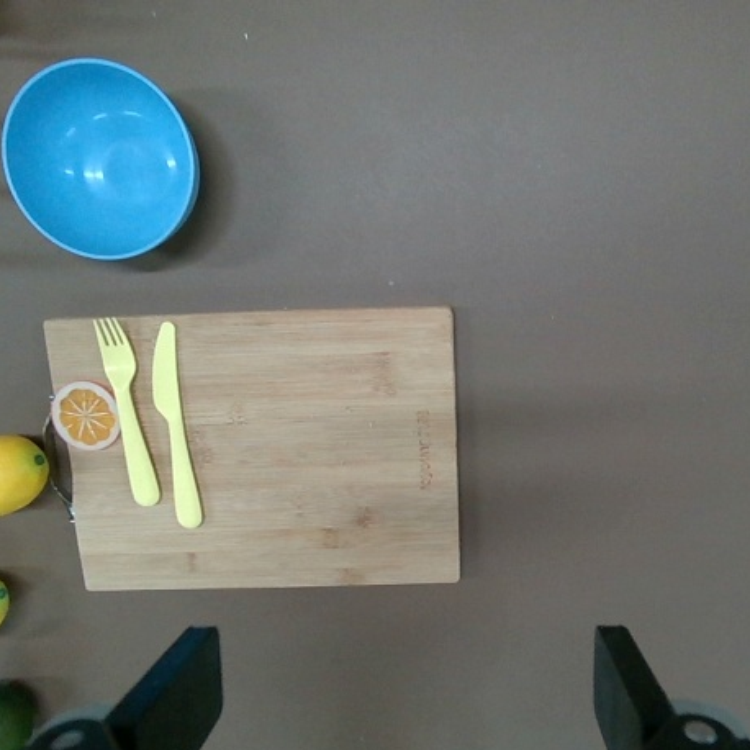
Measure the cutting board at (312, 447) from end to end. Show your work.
Actual span: about 32.6 cm
Endpoints: (69, 454), (455, 444)
Span in pixels = sqrt((455 - 69)^2 + (454 - 444)^2) = 386 px
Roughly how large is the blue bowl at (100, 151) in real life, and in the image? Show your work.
Actual span: about 13.3 cm
Endpoints: (24, 214), (171, 104)
Span in pixels = sqrt((171 - 24)^2 + (214 - 104)^2) = 184 px
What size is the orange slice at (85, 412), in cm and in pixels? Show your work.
Actual span: about 5.7 cm
Endpoints: (85, 382), (85, 449)
Span in pixels = 449 - 382 = 67 px
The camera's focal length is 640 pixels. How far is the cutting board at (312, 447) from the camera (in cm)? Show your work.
Distance = focal length * actual span / span in pixels = 640 * 32.6 / 386 = 54.1 cm
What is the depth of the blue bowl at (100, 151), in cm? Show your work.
Distance = focal length * actual span / span in pixels = 640 * 13.3 / 184 = 46.3 cm
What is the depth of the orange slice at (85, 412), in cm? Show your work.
Distance = focal length * actual span / span in pixels = 640 * 5.7 / 67 = 54.4 cm
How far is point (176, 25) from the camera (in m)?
0.480
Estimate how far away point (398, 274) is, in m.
0.516
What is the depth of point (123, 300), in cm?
52.0
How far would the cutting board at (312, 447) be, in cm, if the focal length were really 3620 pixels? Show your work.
Distance = focal length * actual span / span in pixels = 3620 * 32.6 / 386 = 305.7 cm
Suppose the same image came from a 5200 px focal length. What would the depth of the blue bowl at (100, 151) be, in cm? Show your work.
Distance = focal length * actual span / span in pixels = 5200 * 13.3 / 184 = 375.9 cm
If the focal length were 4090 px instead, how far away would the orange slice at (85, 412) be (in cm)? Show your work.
Distance = focal length * actual span / span in pixels = 4090 * 5.7 / 67 = 348.0 cm
